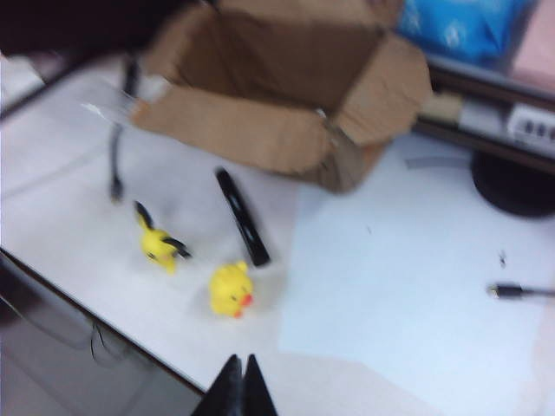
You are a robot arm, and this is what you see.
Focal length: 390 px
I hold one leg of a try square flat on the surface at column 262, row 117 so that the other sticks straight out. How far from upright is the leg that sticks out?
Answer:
28°
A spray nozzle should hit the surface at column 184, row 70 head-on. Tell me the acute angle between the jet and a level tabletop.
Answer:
7°
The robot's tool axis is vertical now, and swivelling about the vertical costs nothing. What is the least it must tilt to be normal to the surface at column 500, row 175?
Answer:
3°
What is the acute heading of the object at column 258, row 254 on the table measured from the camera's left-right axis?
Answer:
68°
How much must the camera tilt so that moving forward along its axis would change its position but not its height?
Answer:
52°
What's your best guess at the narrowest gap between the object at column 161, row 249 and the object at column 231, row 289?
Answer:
4 cm
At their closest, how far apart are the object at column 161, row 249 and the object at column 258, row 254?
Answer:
6 cm
